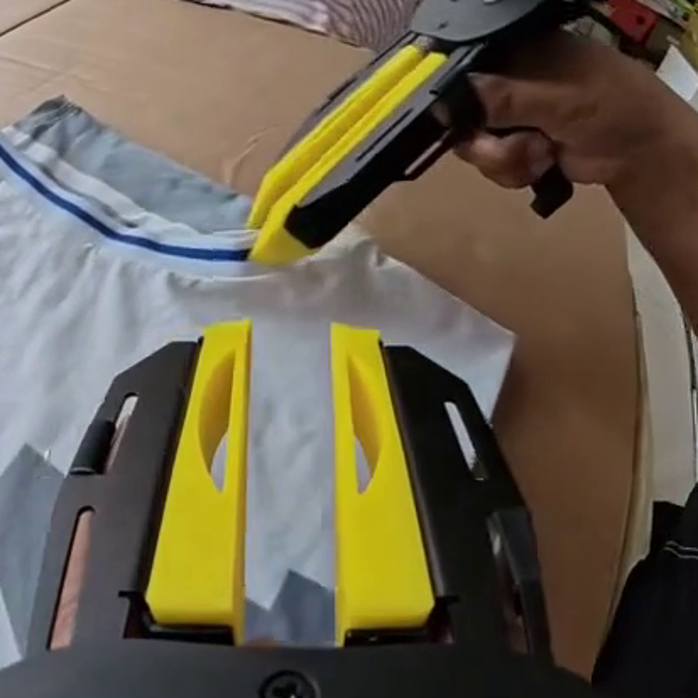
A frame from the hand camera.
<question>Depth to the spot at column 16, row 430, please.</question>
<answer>About 0.270 metres.</answer>
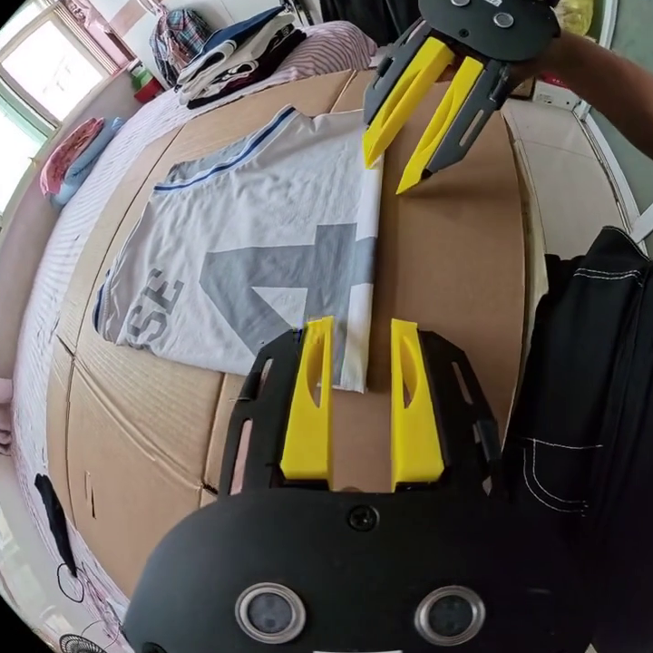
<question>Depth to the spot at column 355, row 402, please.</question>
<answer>About 0.262 metres.</answer>
